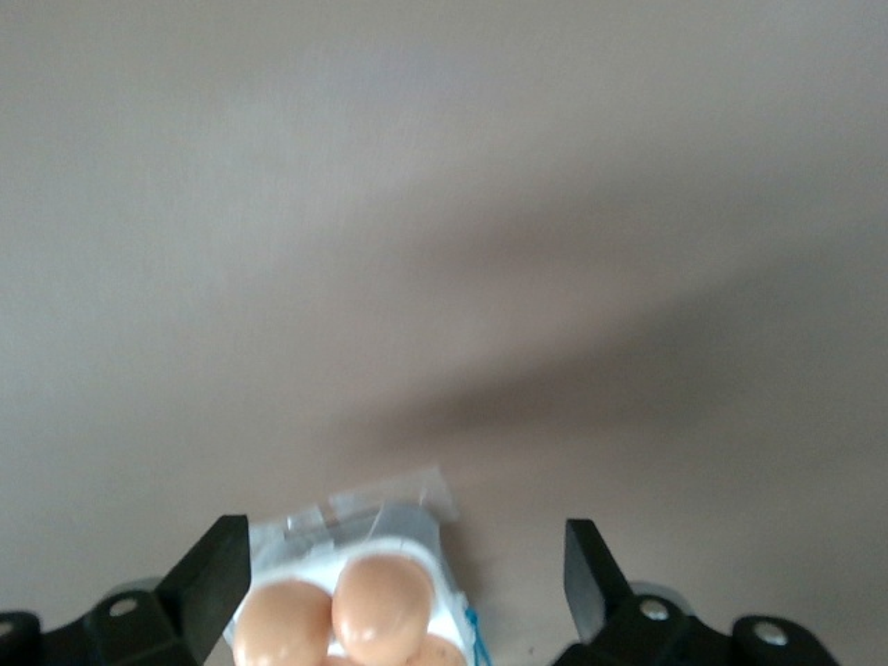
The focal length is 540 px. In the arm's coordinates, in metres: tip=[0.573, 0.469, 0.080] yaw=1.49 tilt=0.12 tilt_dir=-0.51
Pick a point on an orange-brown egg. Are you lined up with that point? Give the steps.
Orange-brown egg: pixel (441, 645)
Spot straight below the gripper: (431, 423)
Error right in the picture ≈ 0.005 m
Error up in the picture ≈ -0.089 m
Picture right, in the arm's axes = (cos(yaw), sin(yaw)) = (cos(1.49), sin(1.49)) = (0.081, 0.997)
Picture up, in the arm's axes = (-sin(yaw), cos(yaw)) = (-0.997, 0.081)
Move = error right × picture right + error up × picture up = 0.005 × (0.081, 0.997) + (-0.089) × (-0.997, 0.081) = (0.089, -0.002) m
Goal = tip + move = (0.573, 0.469) + (0.089, -0.002) = (0.662, 0.467) m
Distance to move = √(0.089² + (-0.002)²) = 0.089 m
Lined up (within 0.02 m)? 0.089 ≥ 0.02, so no
